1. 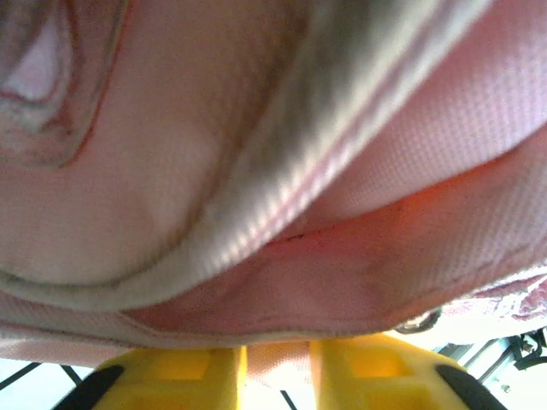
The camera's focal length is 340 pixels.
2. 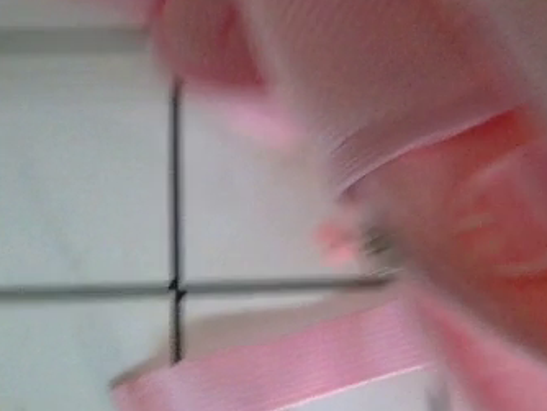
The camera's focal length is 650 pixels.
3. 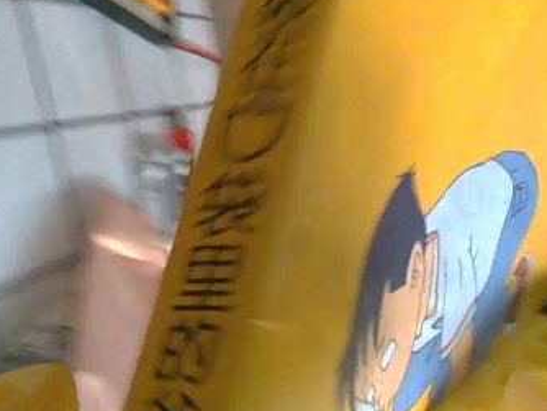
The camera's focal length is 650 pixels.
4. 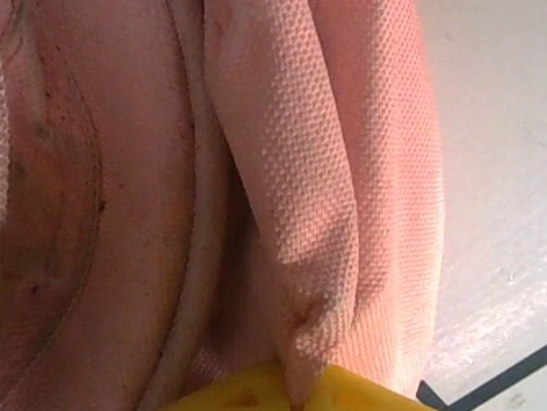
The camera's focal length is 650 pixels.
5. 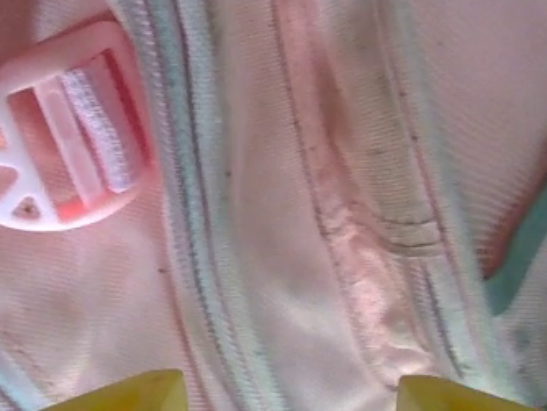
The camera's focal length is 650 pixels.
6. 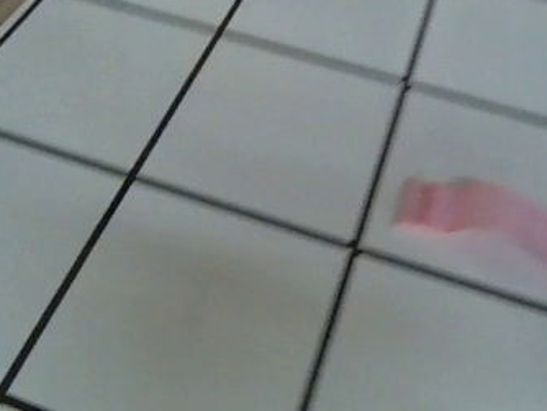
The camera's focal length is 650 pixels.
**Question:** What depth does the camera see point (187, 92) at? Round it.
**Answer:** 12 inches

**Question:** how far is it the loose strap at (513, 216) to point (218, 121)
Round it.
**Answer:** 5 inches

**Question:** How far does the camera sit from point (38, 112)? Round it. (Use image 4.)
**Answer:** 4 inches

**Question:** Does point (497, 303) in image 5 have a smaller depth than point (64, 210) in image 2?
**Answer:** Yes

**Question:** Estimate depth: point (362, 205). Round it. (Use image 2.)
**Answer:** 7 inches

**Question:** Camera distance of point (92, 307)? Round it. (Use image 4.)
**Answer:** 4 inches

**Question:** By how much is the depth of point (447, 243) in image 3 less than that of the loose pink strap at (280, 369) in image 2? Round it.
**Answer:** 6 inches

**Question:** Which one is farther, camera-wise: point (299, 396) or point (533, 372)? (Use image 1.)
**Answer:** Point (533, 372)

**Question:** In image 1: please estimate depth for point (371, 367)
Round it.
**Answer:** 3 inches

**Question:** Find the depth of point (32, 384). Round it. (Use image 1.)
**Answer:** 8 inches

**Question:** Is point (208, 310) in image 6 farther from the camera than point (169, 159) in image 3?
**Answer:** No

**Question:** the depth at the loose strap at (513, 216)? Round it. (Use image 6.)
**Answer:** 11 inches

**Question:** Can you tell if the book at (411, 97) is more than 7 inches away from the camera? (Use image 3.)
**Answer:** No

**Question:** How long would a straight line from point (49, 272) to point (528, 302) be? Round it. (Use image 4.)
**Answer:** 4 inches

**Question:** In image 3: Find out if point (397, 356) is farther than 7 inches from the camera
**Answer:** No

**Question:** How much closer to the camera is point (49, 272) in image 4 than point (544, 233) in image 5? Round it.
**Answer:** 2 inches

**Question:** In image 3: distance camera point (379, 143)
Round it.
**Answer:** 3 inches

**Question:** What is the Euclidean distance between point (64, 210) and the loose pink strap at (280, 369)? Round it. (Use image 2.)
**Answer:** 4 inches

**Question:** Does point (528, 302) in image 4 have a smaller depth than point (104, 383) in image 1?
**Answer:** No

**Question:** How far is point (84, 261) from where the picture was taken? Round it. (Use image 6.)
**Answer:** 10 inches

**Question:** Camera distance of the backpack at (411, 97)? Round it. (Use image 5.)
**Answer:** 5 inches

